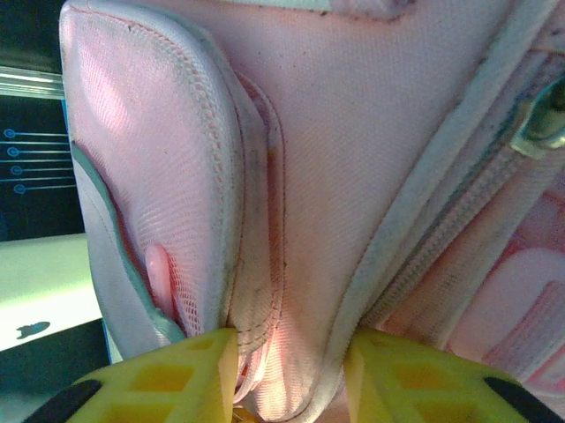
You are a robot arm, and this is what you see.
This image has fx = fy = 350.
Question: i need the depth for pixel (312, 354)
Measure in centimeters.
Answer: Close to 9.4 cm.

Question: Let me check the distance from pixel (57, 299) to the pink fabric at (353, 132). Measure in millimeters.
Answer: About 558 mm.

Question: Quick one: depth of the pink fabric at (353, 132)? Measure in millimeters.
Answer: I'd say 74 mm.

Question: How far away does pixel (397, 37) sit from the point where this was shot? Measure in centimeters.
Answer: 6.5 cm, roughly.

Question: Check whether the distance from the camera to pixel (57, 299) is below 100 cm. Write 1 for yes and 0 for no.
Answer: 1

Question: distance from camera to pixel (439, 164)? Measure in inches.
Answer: Roughly 2.6 in from the viewpoint.

